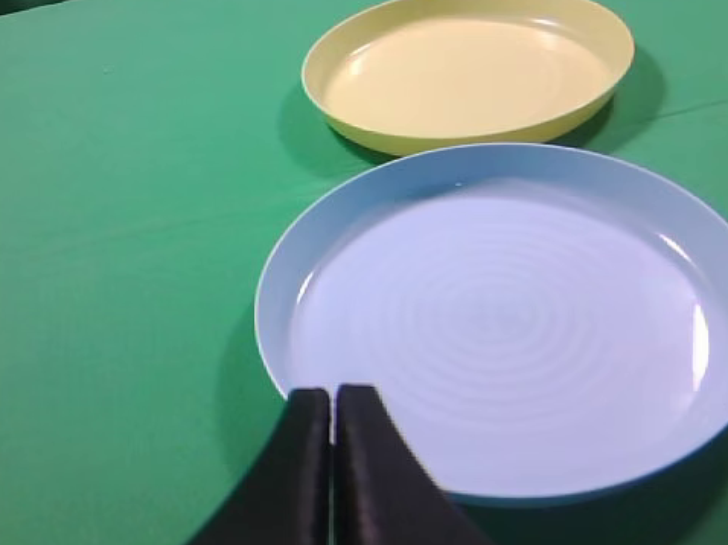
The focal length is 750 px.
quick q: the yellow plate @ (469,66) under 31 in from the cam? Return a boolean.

True

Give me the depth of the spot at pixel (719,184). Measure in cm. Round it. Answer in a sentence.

The camera sees the spot at pixel (719,184) at a depth of 38 cm.

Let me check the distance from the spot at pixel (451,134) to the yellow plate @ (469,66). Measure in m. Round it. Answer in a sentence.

The straight-line distance between the spot at pixel (451,134) and the yellow plate @ (469,66) is 0.08 m.

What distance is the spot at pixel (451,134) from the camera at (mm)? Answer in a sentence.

The spot at pixel (451,134) has a depth from the camera of 433 mm.

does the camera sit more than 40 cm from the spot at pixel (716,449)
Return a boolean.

False

